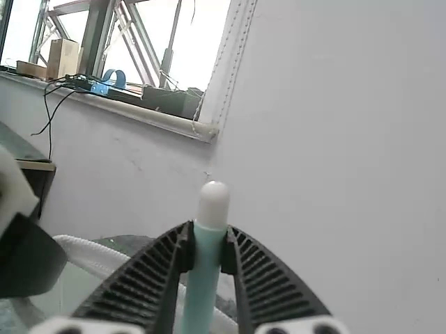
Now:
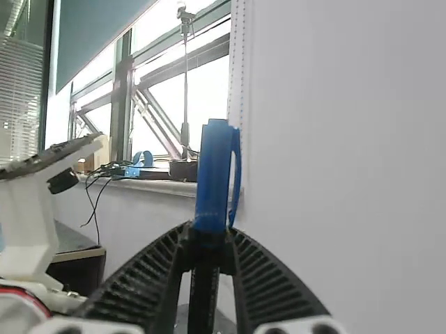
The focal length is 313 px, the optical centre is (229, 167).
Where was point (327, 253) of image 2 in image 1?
[288, 209]
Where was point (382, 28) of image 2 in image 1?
out of view
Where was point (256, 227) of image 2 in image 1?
[222, 172]
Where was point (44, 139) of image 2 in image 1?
[5, 35]
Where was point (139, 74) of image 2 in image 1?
out of view
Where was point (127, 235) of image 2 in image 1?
[82, 155]
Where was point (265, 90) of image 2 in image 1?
[267, 29]
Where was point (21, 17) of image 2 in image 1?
out of view
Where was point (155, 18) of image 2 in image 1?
out of view
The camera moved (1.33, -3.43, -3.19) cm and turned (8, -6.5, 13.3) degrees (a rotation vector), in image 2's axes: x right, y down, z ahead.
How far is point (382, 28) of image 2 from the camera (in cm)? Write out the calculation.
In image 1: out of view, so can't triangulate
Estimated depth ≈ 48.4 cm
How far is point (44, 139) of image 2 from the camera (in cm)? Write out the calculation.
In image 1: (5, 35)
Lens distortion: small
With the camera's turn undone = (5, 35) rotated by (-8, 6.5, -13.3) degrees = (45, 135)
Shift in y = 135 - 139 = -4 px, too small to triangulate
Estimated depth ≈ 219.7 cm
